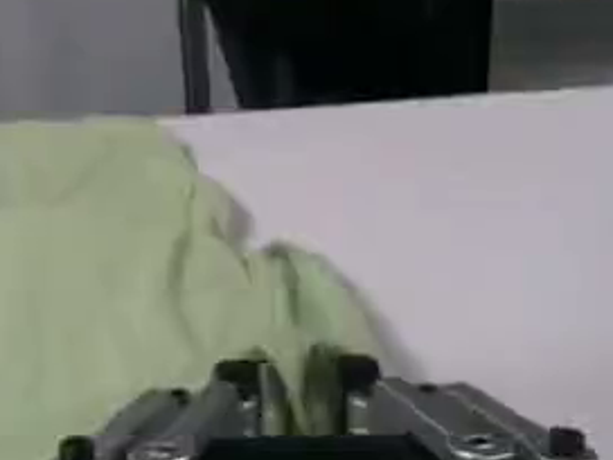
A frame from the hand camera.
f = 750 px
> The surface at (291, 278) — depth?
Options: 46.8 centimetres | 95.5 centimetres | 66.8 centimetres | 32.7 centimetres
32.7 centimetres
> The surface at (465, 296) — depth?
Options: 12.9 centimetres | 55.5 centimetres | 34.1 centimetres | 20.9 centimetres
34.1 centimetres
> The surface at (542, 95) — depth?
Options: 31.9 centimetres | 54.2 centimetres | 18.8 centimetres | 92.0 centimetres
54.2 centimetres
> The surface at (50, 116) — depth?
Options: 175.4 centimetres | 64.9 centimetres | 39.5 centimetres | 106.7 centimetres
175.4 centimetres
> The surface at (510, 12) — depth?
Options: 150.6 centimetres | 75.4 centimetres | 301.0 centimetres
150.6 centimetres
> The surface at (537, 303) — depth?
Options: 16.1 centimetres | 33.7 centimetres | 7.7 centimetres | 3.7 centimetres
33.7 centimetres
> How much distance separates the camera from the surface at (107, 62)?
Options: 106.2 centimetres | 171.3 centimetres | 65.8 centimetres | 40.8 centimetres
171.3 centimetres
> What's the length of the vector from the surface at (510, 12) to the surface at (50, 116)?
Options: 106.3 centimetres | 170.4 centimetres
106.3 centimetres
